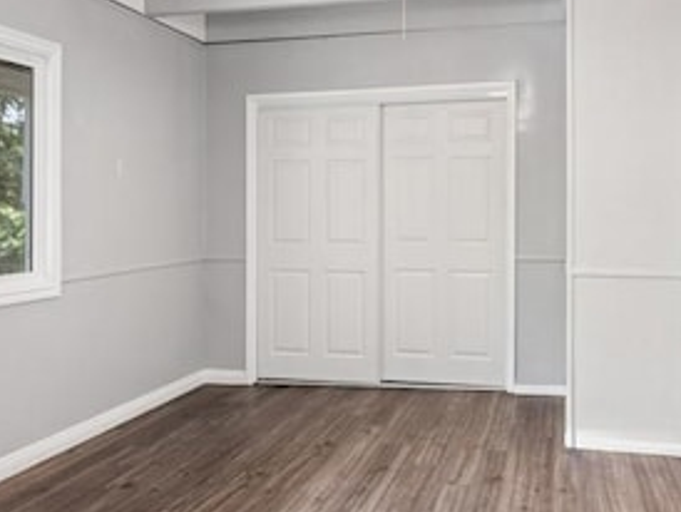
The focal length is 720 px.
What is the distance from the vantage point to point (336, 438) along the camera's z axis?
4032 millimetres

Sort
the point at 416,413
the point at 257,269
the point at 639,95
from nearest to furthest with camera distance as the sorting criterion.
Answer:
the point at 639,95 → the point at 416,413 → the point at 257,269

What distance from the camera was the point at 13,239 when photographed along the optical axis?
3.71 metres

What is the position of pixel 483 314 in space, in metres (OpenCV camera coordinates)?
(1.02, 0.40, 4.98)

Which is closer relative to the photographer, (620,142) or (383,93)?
(620,142)

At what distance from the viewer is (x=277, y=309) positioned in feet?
17.7

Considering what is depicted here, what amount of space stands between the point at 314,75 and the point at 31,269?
2329 mm

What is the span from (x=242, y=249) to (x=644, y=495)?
3.25 metres

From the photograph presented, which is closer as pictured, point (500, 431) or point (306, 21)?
point (500, 431)

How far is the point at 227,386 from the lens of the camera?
5.34 meters

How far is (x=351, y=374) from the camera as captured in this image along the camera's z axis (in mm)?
5240

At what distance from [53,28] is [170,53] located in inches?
45.3

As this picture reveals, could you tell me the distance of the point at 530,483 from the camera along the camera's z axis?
10.7ft

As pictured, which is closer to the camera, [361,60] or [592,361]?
[592,361]

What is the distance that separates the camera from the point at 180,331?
5103 millimetres

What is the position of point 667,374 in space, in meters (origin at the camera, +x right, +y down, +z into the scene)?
(1.69, 0.61, 3.59)

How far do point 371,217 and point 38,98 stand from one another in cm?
227

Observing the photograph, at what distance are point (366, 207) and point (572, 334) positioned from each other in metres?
1.93

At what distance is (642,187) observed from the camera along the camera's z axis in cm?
356

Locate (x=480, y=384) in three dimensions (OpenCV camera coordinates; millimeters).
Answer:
(1000, 890, 5001)

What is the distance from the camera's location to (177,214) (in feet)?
16.5

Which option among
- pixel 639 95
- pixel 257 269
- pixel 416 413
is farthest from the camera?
pixel 257 269

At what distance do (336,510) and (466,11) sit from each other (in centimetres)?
327
